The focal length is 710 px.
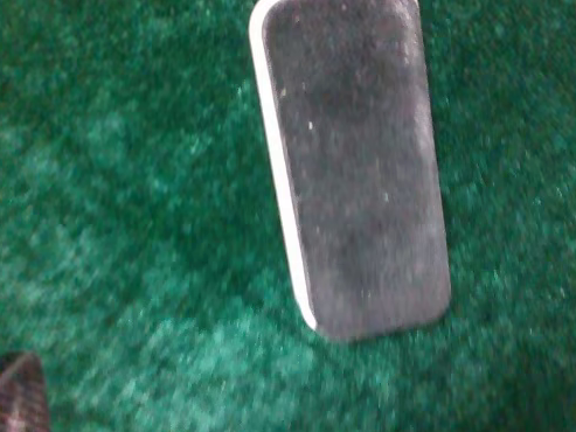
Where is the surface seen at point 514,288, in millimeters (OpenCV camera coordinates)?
(97, 31, 304)

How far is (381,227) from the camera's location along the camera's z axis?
10.02 inches

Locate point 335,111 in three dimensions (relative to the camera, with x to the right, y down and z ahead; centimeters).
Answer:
(1.6, -3.6, 24.1)

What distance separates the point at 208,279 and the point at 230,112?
6.7 centimetres

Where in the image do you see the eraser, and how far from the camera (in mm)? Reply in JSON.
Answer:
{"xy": [353, 159], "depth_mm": 247}

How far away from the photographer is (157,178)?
27.1 cm

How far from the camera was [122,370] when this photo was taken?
0.291m

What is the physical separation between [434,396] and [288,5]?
0.181 meters

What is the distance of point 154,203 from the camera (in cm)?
27.4

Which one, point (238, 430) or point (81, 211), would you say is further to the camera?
point (238, 430)

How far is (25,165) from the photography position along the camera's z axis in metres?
0.264

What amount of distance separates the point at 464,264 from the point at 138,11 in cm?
16.4

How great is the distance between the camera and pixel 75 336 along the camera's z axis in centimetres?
28.5

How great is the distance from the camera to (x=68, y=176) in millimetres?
267

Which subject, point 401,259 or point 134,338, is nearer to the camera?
point 401,259

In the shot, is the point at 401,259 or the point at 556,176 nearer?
the point at 401,259

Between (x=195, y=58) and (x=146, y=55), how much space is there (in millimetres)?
17

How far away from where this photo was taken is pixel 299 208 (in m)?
0.250
